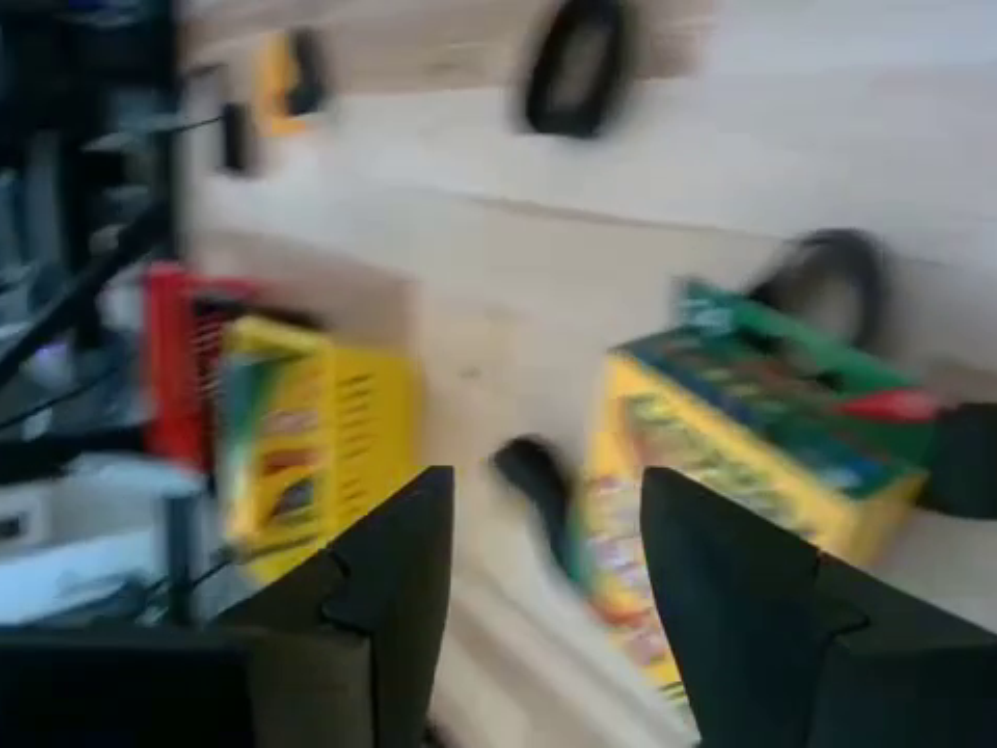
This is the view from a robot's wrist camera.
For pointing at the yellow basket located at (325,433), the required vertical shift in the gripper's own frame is down.
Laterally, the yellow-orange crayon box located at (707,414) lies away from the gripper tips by 4.3 cm right.
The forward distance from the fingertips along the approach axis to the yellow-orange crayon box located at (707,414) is 5.4 cm.
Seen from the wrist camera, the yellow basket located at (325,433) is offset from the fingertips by 8.2 cm left.
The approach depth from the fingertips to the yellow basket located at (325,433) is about 18.1 cm.
